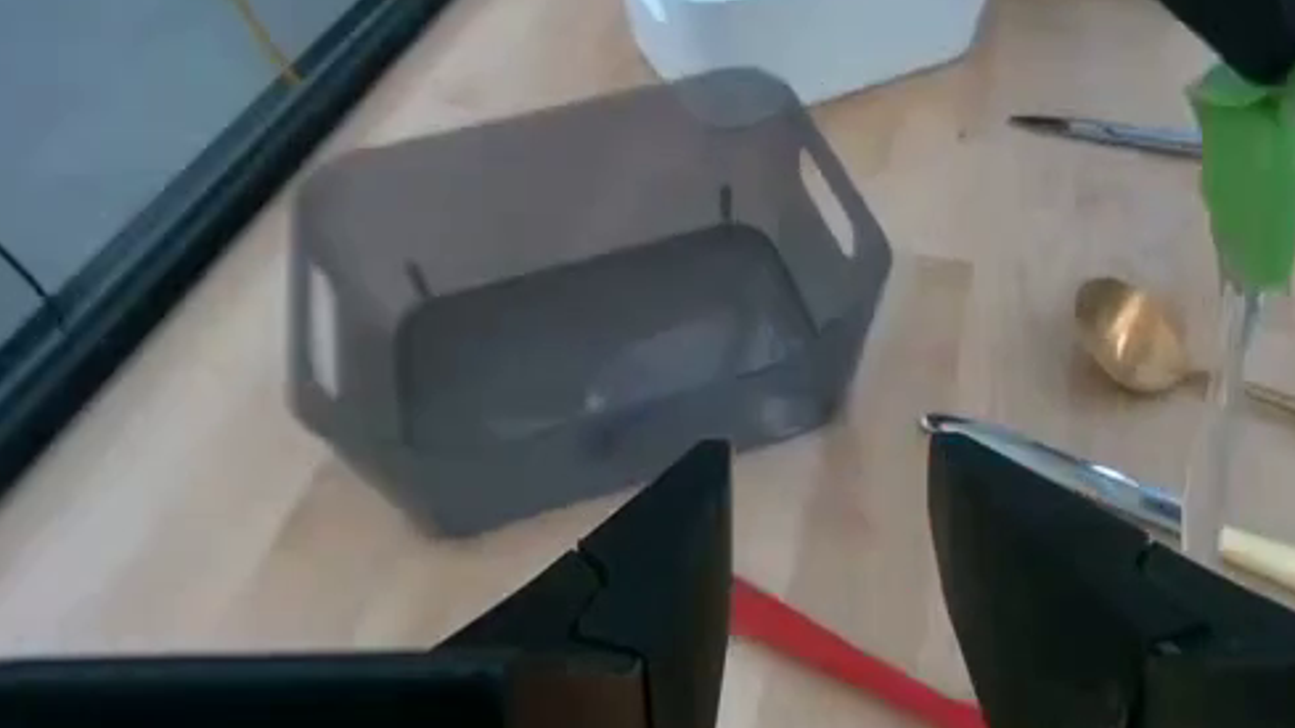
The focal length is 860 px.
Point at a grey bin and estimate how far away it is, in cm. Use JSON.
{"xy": [586, 289], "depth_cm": 38.4}
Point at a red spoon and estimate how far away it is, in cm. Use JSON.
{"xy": [769, 623], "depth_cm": 27.7}
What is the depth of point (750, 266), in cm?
39.2
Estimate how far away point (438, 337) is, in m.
0.37
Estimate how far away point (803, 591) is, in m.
0.29
